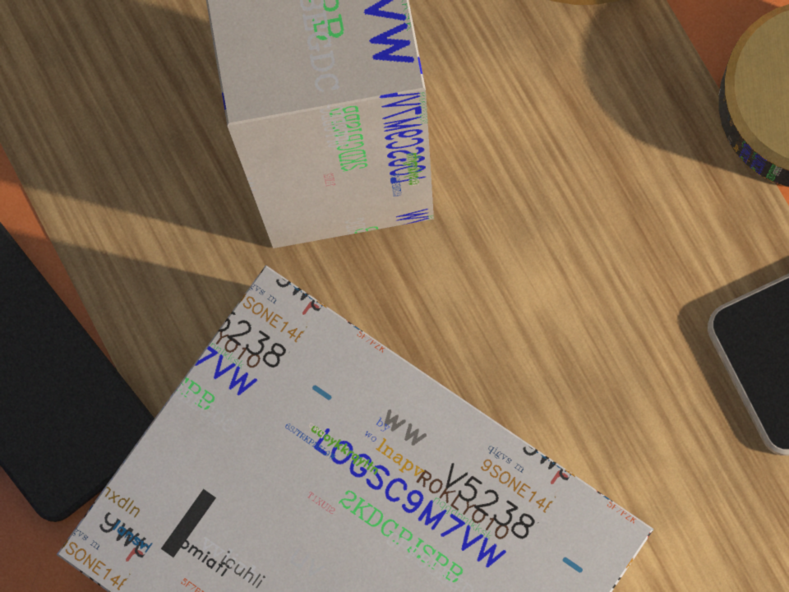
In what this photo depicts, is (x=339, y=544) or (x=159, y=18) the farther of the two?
(x=159, y=18)

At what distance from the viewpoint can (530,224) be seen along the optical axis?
1.053 m

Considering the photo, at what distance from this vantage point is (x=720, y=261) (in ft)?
3.434

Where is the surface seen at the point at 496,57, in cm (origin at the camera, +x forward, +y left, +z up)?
(107.1, -4.9, 11.5)

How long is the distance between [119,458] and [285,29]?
0.260 meters

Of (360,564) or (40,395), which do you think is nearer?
(360,564)

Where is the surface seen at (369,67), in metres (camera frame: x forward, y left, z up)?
(0.856, 0.010, 0.089)

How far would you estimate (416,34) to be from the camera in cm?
107.5

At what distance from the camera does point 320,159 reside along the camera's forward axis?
3.026ft

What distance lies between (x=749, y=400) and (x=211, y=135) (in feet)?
0.939

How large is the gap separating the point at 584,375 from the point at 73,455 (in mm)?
242

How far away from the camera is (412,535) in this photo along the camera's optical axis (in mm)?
966

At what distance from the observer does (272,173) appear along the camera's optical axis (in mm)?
929

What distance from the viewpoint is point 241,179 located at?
106.3 cm

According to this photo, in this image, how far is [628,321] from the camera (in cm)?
104.2

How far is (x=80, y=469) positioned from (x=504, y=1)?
0.998 ft
